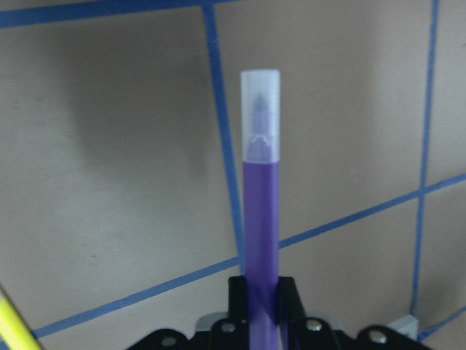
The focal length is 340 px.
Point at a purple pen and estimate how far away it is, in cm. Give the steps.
Location: (259, 84)
Edges: (244, 210), (278, 210)
Apparent size = 278 − 244 = 34 px
Actual size ≈ 1.5 cm
Depth = focal length × actual size ÷ apparent size = 340 × 1.5 ÷ 34 = 15.0 cm
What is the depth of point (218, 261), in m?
0.336
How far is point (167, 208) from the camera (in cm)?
29.5
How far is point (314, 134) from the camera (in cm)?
32.8
